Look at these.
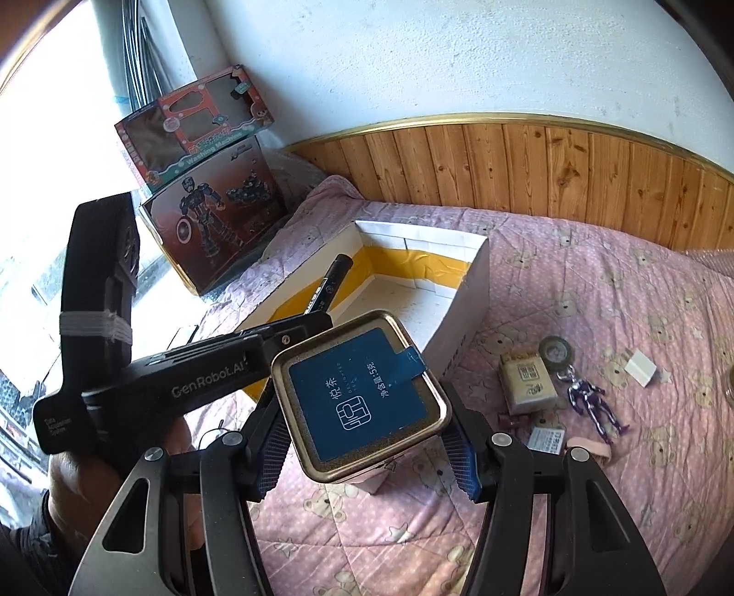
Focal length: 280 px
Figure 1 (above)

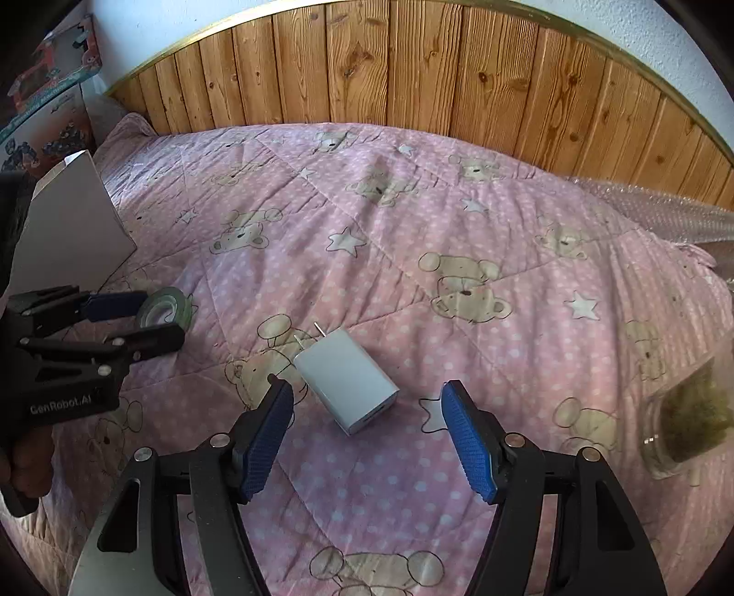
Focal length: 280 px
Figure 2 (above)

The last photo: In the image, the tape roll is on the left.
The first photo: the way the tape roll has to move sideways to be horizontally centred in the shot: left.
